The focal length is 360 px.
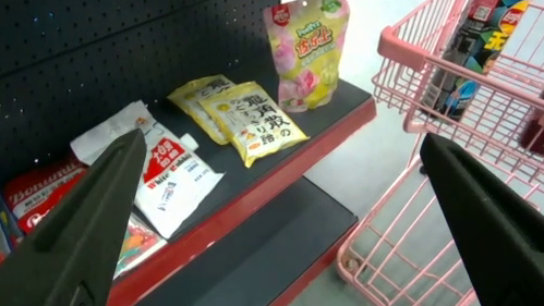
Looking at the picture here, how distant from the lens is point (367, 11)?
232.4 cm

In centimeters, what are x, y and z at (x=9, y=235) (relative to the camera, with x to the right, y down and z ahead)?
(-35.0, 11.1, 45.6)

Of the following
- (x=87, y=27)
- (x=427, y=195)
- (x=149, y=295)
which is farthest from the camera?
(x=427, y=195)

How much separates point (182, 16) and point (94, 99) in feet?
0.707

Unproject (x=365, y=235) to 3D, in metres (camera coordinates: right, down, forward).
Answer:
(0.263, 0.235, 0.998)

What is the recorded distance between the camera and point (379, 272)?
0.864m

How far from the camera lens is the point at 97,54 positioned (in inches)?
22.24

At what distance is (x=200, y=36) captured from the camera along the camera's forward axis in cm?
69.0

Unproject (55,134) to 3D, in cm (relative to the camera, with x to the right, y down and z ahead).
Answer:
(-36.0, -3.0, 57.6)

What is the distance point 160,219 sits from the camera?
490mm

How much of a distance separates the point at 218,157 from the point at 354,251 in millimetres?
548

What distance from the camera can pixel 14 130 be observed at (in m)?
0.527

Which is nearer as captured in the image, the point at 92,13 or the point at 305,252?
the point at 92,13

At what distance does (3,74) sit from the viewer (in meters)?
0.484

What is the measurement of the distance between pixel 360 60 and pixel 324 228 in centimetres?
124.0

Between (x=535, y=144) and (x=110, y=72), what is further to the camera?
(x=110, y=72)

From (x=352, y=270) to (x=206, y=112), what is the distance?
53.6cm

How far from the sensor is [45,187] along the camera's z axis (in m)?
0.514

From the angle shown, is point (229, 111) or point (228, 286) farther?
point (228, 286)

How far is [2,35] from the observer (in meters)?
0.460

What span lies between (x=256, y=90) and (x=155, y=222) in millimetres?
327

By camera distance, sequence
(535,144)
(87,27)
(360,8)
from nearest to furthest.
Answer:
1. (535,144)
2. (87,27)
3. (360,8)

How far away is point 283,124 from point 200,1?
27.7 centimetres
